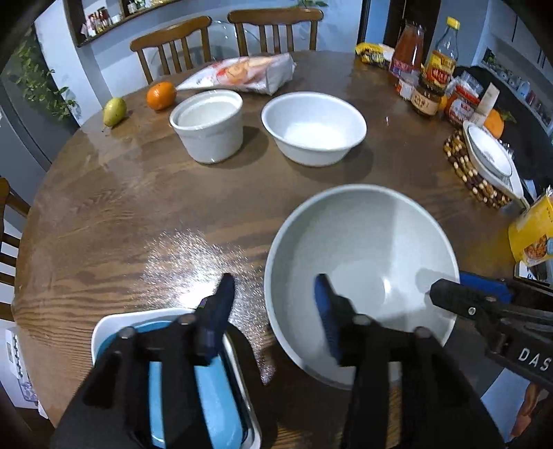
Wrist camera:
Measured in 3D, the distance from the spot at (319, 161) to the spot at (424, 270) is 14.9 cm.
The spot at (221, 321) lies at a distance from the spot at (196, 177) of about 19.7 cm.
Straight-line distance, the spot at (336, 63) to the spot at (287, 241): 55.1 cm.
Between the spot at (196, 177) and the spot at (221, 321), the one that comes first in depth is the spot at (221, 321).
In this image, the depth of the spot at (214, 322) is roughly 7.8 cm.
